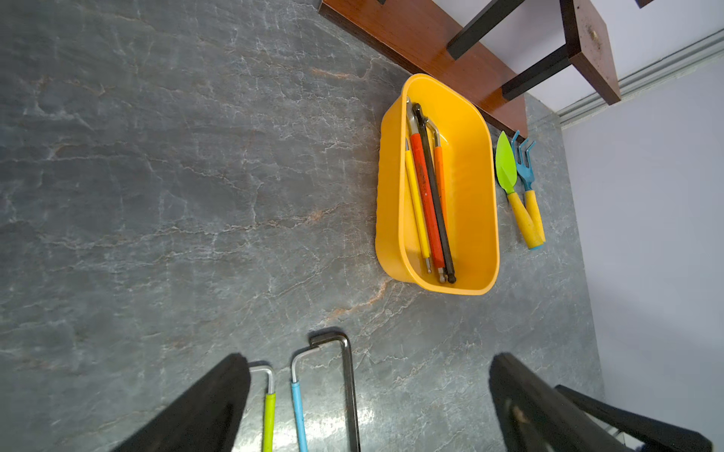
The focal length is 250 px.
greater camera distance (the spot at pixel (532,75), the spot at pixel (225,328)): the spot at pixel (532,75)
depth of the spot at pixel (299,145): 11.0 inches
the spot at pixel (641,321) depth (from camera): 21.0 inches
